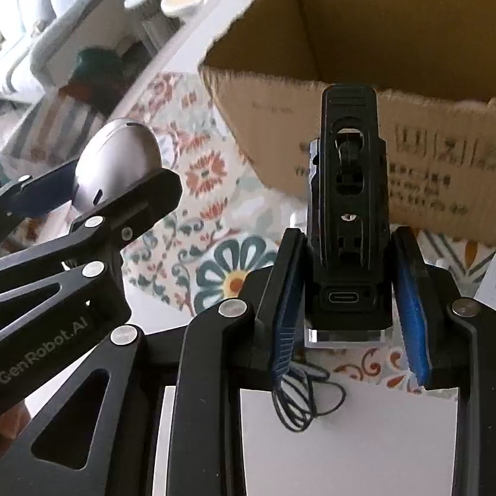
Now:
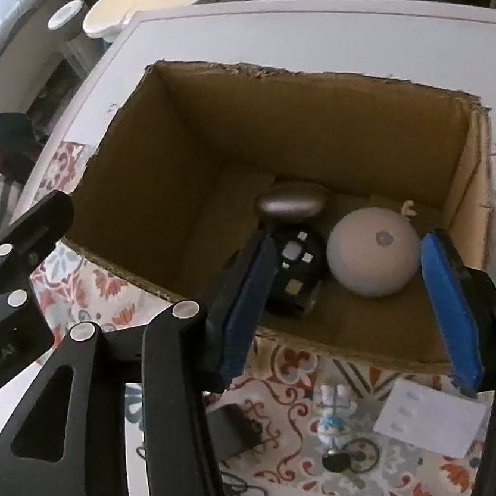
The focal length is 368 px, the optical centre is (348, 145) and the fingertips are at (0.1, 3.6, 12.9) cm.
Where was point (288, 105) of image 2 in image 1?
out of view
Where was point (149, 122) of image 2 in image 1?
[272, 17]
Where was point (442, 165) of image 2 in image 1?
out of view
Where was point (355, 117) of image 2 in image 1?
[459, 9]
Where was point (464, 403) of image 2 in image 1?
out of view
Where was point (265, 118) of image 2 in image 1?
[382, 14]
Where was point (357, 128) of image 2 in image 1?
[460, 21]
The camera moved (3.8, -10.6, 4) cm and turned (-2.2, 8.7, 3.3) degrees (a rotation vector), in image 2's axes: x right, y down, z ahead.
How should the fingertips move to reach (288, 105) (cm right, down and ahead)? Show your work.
Match in image 1: out of view, so can't triangulate
Depth ≈ 24.2 cm
Right of the camera = (x - centre x) × depth / focal length = (288 - 348) × 24.2 / 368 = -3.9 cm
Down from the camera = (y - centre y) × depth / focal length = (105 - 145) × 24.2 / 368 = -2.6 cm
From the fingertips = (right, down, depth) - fingertips = (-3.9, -2.6, 24.2) - (0.1, 3.6, 12.9) = (-4.0, -6.2, 11.3) cm
If I closed now, would that point be between the fingertips? no
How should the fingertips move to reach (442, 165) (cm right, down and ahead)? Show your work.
Match in image 1: out of view, so can't triangulate
Depth ≈ 25.6 cm
Right of the camera ≈ 6.8 cm
Down from the camera ≈ 1.4 cm
From the fingertips = (right, down, depth) - fingertips = (6.8, 1.4, 25.6) - (0.1, 3.6, 12.9) = (6.7, -2.2, 12.7) cm
If I closed now, would that point be between the fingertips? no
